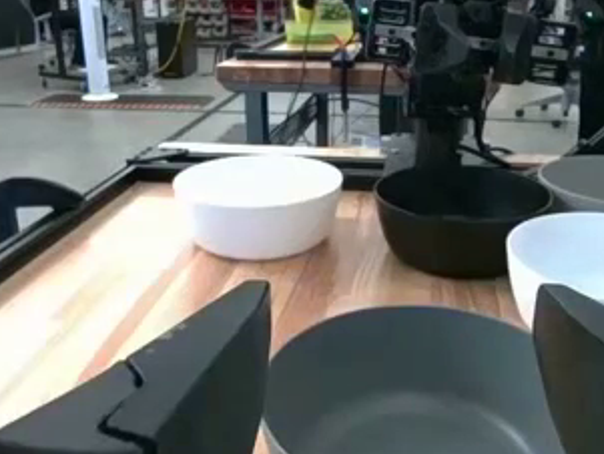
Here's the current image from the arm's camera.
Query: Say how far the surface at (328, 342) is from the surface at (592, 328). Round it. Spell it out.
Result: Thirty-one centimetres
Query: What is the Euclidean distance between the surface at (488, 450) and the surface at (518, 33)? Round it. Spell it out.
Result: Thirty-five centimetres
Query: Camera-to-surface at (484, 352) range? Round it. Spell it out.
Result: Thirty-nine centimetres
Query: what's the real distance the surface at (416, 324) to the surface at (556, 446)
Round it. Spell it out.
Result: Eleven centimetres
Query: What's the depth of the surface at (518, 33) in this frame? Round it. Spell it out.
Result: Fifty-three centimetres
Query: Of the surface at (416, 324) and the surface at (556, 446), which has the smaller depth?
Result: The surface at (556, 446)
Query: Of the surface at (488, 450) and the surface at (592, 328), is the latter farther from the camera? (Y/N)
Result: N
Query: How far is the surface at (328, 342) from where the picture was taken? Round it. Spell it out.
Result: Thirty-nine centimetres
